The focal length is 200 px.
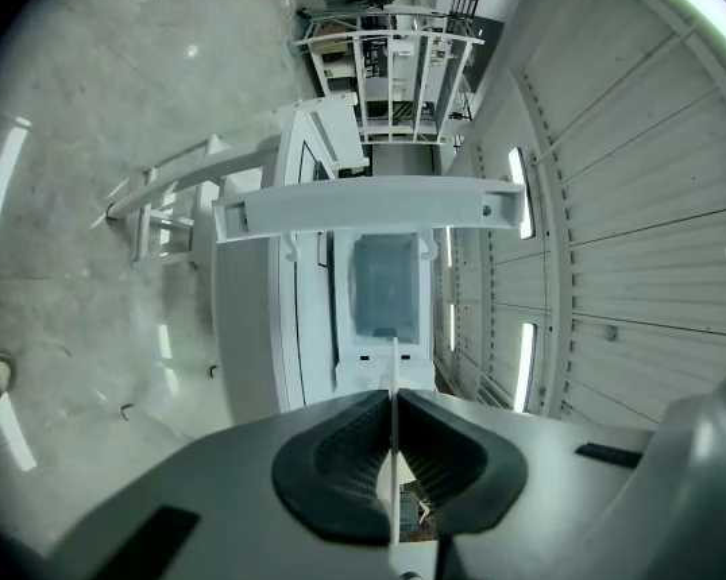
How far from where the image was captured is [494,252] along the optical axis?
10.705 ft

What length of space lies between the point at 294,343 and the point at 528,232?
8.322 feet

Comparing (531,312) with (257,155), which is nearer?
(257,155)

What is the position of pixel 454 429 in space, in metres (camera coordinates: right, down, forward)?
(0.030, 0.048, 0.057)

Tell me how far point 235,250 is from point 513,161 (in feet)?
9.747

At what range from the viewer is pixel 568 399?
4.660 feet

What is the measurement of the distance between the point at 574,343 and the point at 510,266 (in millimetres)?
1624

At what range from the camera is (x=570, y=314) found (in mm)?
1513

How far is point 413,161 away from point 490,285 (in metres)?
3.531

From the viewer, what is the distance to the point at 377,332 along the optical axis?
517 millimetres

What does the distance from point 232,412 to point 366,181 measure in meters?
0.526

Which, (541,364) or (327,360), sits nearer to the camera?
(327,360)

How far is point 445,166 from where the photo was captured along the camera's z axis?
438.6 cm

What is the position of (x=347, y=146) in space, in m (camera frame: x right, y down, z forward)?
(-0.066, -0.508, 0.642)

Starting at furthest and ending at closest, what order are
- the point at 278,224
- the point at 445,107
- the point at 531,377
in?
the point at 445,107, the point at 531,377, the point at 278,224

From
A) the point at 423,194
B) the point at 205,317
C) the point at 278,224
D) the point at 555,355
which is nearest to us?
the point at 423,194

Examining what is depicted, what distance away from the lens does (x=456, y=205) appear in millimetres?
123

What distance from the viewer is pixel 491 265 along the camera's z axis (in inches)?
134.12

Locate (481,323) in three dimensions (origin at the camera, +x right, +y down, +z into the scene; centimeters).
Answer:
(232.2, 66.1, 360.0)

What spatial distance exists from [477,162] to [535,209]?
7.104 feet

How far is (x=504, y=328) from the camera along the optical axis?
9.820 ft

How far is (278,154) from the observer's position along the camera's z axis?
295 mm

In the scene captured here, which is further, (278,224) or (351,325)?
(351,325)
